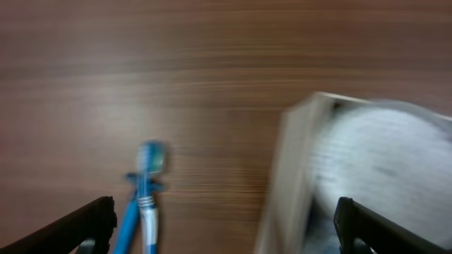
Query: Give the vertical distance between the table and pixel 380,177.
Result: 11.5 cm.
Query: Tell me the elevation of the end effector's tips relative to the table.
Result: 15.1 cm.
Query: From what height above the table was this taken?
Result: 24.8 cm.
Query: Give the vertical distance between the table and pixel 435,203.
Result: 11.8 cm.
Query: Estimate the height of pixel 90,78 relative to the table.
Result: 0.0 cm.
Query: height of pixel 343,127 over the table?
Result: 11.1 cm.
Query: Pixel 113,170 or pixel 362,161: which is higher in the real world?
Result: Pixel 362,161.
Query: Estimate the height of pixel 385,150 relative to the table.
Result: 11.4 cm.
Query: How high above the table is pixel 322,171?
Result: 11.1 cm.
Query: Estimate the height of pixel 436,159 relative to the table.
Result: 11.5 cm.
